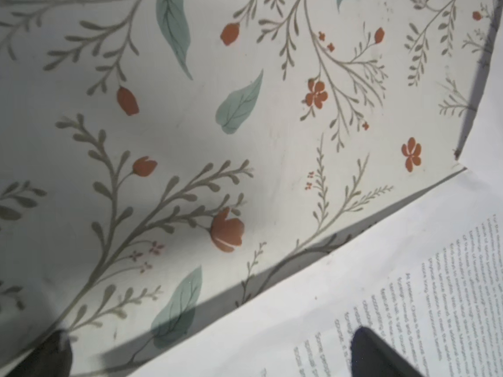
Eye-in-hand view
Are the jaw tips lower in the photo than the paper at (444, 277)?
yes
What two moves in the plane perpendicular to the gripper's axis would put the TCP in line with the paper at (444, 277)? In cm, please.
13.9 centimeters to the right / 4.0 centimeters down
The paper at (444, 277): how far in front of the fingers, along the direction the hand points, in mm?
68 millimeters
